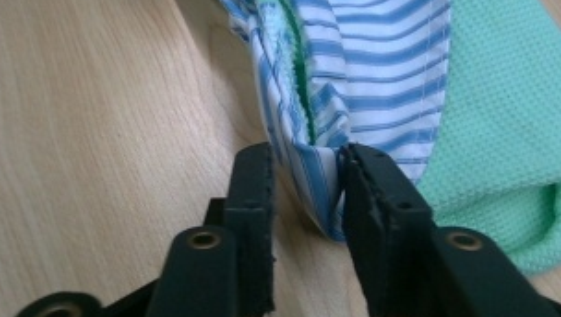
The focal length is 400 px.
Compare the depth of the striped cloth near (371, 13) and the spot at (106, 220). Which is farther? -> The striped cloth near (371, 13) is more distant.
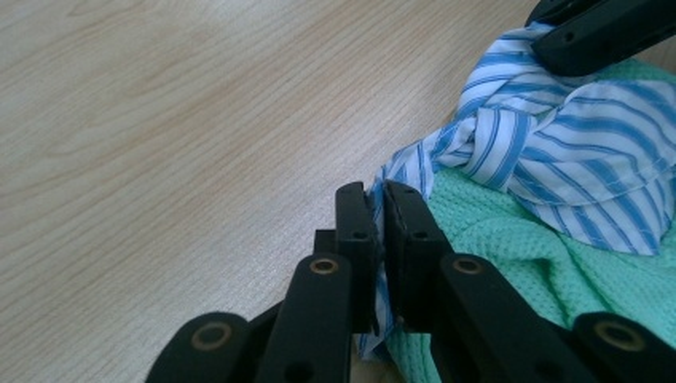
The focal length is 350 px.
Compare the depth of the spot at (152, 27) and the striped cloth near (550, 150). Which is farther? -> The spot at (152, 27) is more distant.
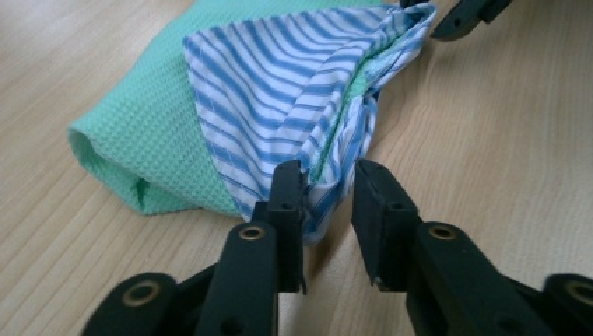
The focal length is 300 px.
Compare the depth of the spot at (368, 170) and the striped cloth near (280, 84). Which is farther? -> The striped cloth near (280, 84) is more distant.
